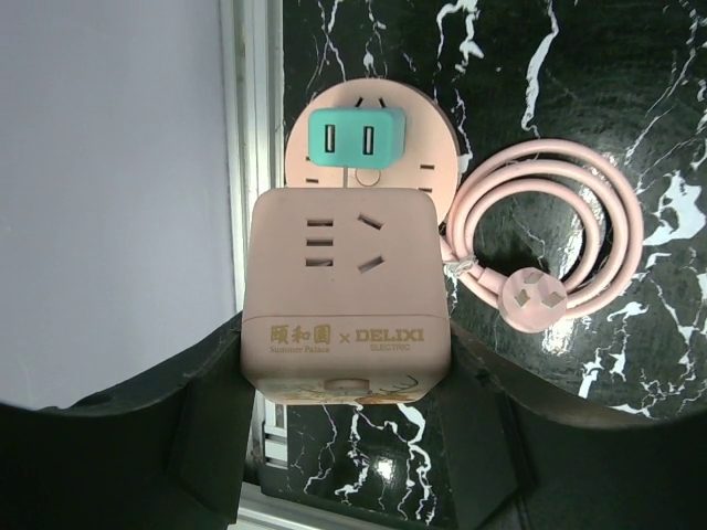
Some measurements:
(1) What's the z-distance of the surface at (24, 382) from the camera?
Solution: 20.0 cm
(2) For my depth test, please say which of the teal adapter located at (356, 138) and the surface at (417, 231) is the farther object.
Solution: the teal adapter located at (356, 138)
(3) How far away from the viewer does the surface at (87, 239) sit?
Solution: 22.2 cm
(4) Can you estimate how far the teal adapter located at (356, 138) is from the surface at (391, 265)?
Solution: 9.7 cm
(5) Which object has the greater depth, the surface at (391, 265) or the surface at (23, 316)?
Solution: the surface at (23, 316)
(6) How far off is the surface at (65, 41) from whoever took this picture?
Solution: 19.3 cm
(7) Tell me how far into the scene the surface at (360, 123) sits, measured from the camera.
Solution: 19.2 cm
